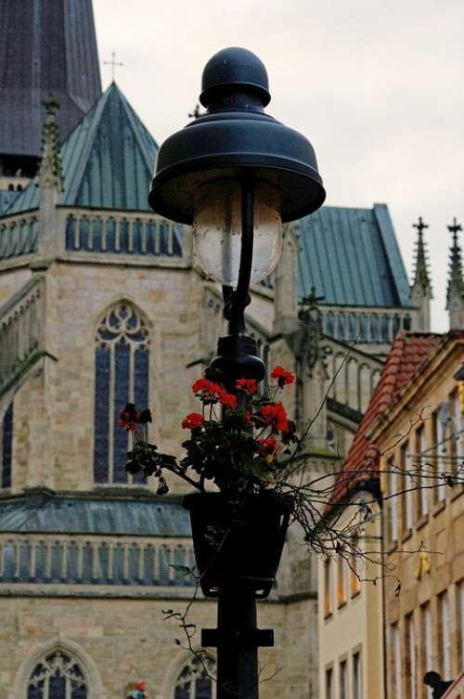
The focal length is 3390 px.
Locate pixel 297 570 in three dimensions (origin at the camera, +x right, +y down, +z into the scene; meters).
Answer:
(1.36, 4.58, 70.39)

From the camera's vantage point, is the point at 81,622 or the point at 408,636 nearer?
the point at 408,636

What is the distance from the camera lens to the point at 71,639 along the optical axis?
223 feet

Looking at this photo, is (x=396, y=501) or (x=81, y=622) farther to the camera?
(x=81, y=622)

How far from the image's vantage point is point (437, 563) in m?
41.9

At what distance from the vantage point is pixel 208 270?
10352 mm

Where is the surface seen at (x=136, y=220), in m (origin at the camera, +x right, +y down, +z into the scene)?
(-2.18, -2.96, 77.88)

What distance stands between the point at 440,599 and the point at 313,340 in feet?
106

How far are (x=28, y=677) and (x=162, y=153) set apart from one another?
57862 millimetres

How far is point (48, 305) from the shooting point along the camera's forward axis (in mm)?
76462

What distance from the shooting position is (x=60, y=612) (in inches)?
2706

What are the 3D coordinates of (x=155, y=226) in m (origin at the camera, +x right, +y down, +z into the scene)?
(-1.77, -2.83, 78.28)

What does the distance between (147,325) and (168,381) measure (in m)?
1.66

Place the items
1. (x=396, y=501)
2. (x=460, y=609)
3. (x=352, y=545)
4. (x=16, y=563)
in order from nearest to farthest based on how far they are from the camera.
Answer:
1. (x=352, y=545)
2. (x=460, y=609)
3. (x=396, y=501)
4. (x=16, y=563)

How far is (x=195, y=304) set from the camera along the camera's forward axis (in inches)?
3053

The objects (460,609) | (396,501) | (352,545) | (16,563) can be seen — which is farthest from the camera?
(16,563)

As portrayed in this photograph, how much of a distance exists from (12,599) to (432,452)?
27.2 m

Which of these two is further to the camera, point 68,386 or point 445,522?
point 68,386

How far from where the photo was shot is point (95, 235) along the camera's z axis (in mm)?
78221

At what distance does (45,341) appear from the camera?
75.8 metres

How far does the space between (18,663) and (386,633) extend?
2146 centimetres

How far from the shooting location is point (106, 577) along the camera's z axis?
6959cm

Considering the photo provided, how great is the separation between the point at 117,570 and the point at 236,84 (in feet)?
195
